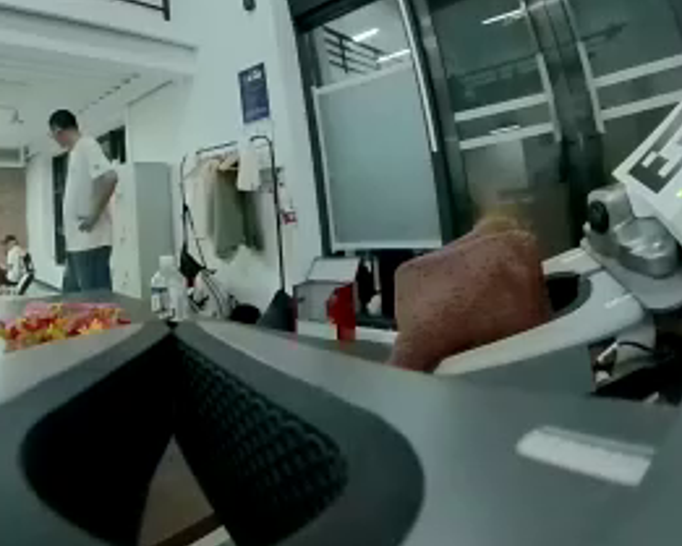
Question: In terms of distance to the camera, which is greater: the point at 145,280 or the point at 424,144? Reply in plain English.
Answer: Probably the point at 145,280.

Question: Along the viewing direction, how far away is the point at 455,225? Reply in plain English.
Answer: Approximately 2.62 m.

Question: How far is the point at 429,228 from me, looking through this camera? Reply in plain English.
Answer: Roughly 2.75 m from the viewpoint.

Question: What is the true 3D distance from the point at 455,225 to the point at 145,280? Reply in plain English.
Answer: Looks like 2.52 m.

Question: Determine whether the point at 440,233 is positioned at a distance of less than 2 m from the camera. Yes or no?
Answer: No.

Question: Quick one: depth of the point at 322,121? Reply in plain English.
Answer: Roughly 2.97 m.

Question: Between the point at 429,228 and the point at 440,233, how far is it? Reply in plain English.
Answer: I'd say 0.08 m.

